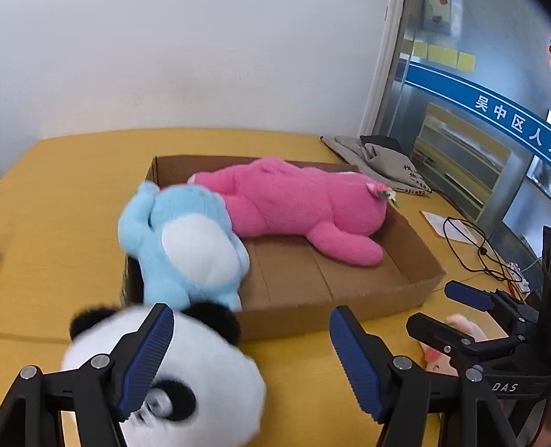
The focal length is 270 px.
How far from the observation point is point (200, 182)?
1.454 feet

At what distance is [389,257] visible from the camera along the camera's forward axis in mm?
478

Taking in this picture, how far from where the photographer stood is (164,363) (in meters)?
0.141

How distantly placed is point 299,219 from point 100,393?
0.375 meters

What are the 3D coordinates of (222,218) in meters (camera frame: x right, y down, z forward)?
(-0.063, -0.007, 0.312)

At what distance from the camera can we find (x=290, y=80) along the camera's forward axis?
86.5 cm

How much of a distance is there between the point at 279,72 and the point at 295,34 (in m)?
0.159

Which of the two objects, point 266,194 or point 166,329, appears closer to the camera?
point 166,329

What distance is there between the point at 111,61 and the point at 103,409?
937 mm

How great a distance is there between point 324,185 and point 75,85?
85.3 centimetres

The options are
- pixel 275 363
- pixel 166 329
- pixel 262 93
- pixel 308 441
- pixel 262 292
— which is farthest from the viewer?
pixel 262 93

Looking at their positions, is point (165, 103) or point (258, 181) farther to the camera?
point (165, 103)

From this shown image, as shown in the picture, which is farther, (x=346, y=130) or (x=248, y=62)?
(x=346, y=130)

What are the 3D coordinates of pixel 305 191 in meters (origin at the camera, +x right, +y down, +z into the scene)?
(0.047, -0.049, 0.414)

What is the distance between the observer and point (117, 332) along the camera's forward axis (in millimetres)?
152

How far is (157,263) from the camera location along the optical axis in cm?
24.3

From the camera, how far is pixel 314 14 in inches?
28.40

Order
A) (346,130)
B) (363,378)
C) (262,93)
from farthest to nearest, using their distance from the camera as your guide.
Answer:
(346,130), (262,93), (363,378)

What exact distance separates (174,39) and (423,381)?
939mm

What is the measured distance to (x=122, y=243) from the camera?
0.253 metres

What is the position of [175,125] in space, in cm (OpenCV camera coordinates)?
(-34.1, -34.7, 84.1)

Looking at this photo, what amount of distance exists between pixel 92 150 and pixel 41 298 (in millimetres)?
524

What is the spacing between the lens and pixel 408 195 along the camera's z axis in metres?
0.755
